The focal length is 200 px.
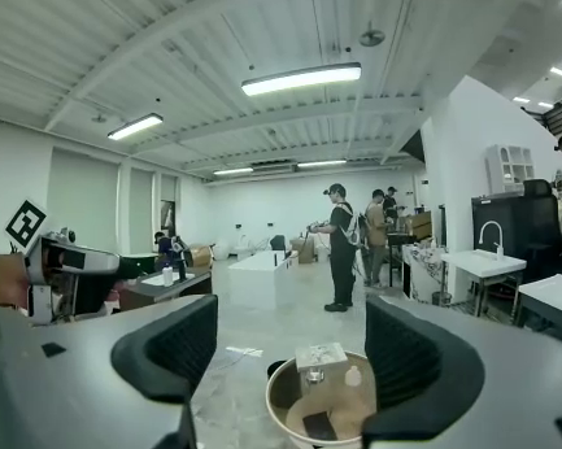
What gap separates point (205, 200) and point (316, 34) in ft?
15.374

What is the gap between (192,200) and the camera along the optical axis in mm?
4967

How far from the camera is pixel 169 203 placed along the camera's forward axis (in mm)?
4784

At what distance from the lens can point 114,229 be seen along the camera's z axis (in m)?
3.694

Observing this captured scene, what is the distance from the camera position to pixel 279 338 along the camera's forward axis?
2.008m

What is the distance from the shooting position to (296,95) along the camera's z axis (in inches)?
93.62

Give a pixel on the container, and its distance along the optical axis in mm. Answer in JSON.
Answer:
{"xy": [354, 376], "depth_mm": 808}

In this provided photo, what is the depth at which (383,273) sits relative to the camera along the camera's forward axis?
151.16 inches

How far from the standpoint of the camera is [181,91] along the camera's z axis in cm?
207.6

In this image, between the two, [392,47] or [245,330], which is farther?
[245,330]

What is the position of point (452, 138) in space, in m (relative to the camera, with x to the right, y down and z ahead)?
(2.047, -0.978, 1.723)

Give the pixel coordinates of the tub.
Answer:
(283, 417)

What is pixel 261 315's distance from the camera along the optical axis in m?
2.553

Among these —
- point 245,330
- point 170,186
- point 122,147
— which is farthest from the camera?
point 170,186

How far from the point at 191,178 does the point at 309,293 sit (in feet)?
13.624

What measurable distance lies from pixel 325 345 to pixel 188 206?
4745 mm

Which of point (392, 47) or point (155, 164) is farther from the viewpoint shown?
point (155, 164)

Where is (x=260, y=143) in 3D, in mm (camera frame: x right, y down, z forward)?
(-483, -1827, 4176)

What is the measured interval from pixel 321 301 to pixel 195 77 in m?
3.492
